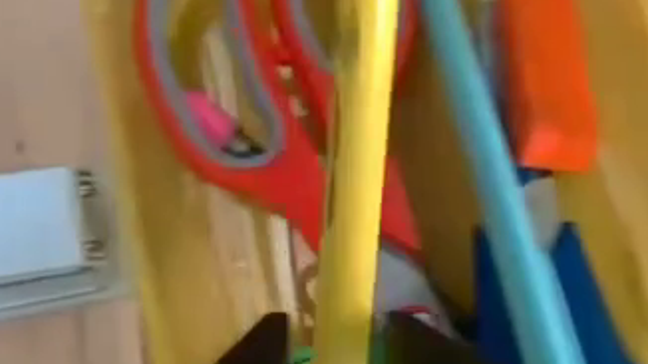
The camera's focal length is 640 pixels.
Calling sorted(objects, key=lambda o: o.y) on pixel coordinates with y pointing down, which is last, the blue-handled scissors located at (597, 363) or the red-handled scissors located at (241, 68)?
The blue-handled scissors.
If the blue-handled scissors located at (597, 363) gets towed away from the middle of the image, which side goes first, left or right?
Right.
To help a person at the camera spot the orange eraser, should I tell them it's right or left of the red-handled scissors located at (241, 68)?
Right.
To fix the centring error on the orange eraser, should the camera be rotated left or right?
Right.
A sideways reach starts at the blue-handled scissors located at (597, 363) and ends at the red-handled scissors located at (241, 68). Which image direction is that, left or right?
Left.
